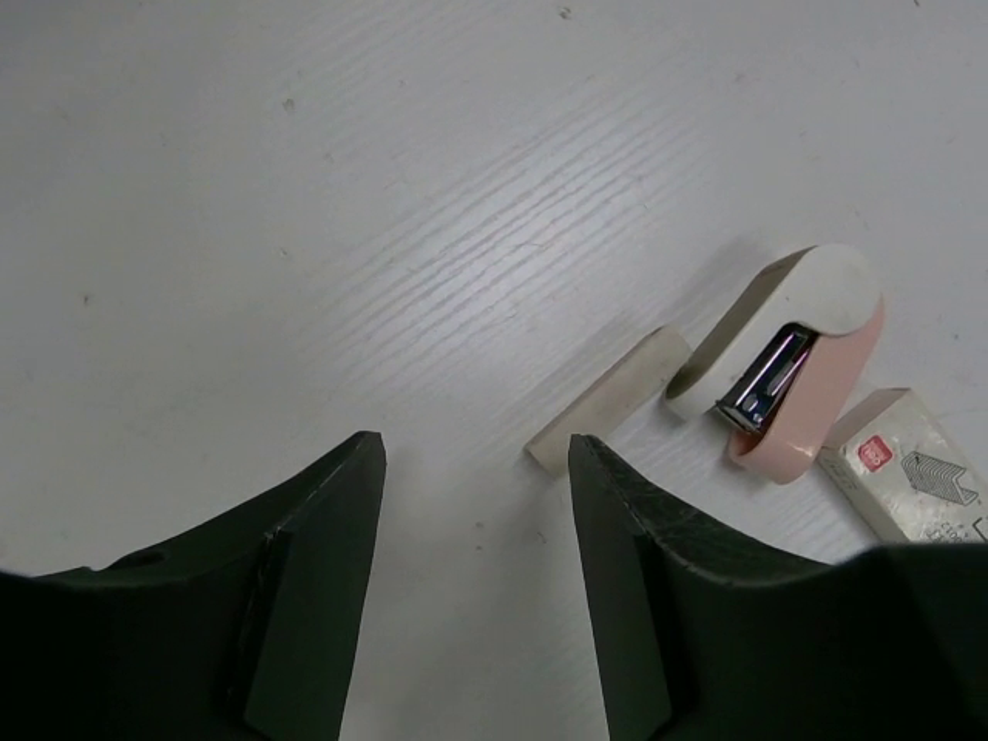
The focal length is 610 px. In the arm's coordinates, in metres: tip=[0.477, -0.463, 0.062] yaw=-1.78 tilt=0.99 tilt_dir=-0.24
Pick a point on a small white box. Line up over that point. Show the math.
Small white box: at (903, 471)
Going straight down, the gripper lands at: (474, 443)
Error right in the image ≈ 0.127 m
Error up in the image ≈ -0.009 m
Image right, in the arm's axes = (cos(yaw), sin(yaw)) = (cos(-1.78), sin(-1.78)) = (-0.208, -0.978)
Image up, in the arm's axes = (-sin(yaw), cos(yaw)) = (0.978, -0.208)
Move = error right * image right + error up * image up = 0.127 * (-0.208, -0.978) + (-0.009) * (0.978, -0.208) = (-0.035, -0.122) m
Goal = tip + move = (0.477, -0.463) + (-0.035, -0.122) = (0.442, -0.585) m
Distance to move = sqrt((-0.035)^2 + (-0.122)^2) = 0.127 m
Lined up to begin with (within 0.02 m)? 0.127 >= 0.02, so no
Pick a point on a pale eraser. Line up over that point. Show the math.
Pale eraser: at (604, 400)
Going straight down, the gripper lands at: (474, 443)
Error right in the image ≈ 0.036 m
Error up in the image ≈ 0.012 m
Image right, in the arm's axes = (cos(yaw), sin(yaw)) = (cos(-1.78), sin(-1.78)) = (-0.208, -0.978)
Image up, in the arm's axes = (-sin(yaw), cos(yaw)) = (0.978, -0.208)
Move = error right * image right + error up * image up = 0.036 * (-0.208, -0.978) + 0.012 * (0.978, -0.208) = (0.004, -0.038) m
Goal = tip + move = (0.477, -0.463) + (0.004, -0.038) = (0.481, -0.501) m
Distance to move = sqrt(0.004^2 + (-0.038)^2) = 0.038 m
Lined up to begin with (within 0.02 m)? 0.038 >= 0.02, so no
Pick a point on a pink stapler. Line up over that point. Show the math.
Pink stapler: at (786, 362)
Going straight down, the gripper lands at: (474, 443)
Error right in the image ≈ 0.087 m
Error up in the image ≈ 0.023 m
Image right, in the arm's axes = (cos(yaw), sin(yaw)) = (cos(-1.78), sin(-1.78)) = (-0.208, -0.978)
Image up, in the arm's axes = (-sin(yaw), cos(yaw)) = (0.978, -0.208)
Move = error right * image right + error up * image up = 0.087 * (-0.208, -0.978) + 0.023 * (0.978, -0.208) = (0.004, -0.090) m
Goal = tip + move = (0.477, -0.463) + (0.004, -0.090) = (0.481, -0.553) m
Distance to move = sqrt(0.004^2 + (-0.090)^2) = 0.090 m
Lined up to begin with (within 0.02 m)? 0.090 >= 0.02, so no
